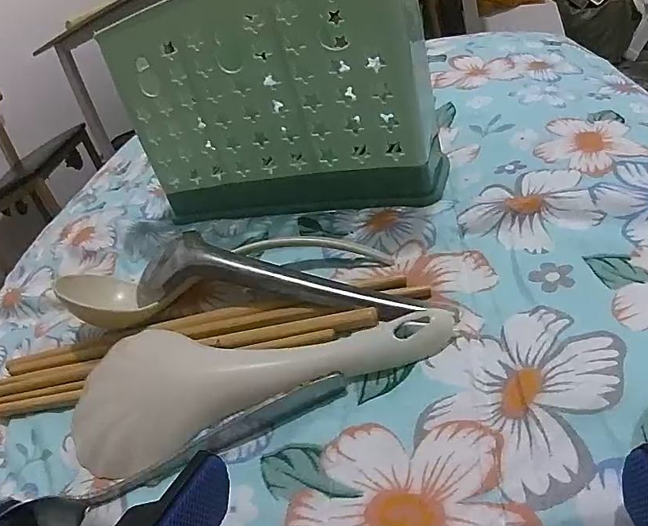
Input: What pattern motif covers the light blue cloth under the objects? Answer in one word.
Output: Flowers
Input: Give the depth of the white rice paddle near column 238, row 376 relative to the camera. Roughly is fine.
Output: 0.18 m
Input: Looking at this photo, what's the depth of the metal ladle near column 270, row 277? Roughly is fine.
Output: 0.21 m
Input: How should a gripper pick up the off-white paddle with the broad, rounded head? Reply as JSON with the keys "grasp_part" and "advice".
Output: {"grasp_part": "handle", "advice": "Grip the handle firmly and lift slowly so the utensils around it are not disturbed."}
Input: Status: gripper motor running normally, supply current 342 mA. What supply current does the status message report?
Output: The reported supply current is 342 mA.
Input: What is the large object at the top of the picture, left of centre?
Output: A green plastic basket
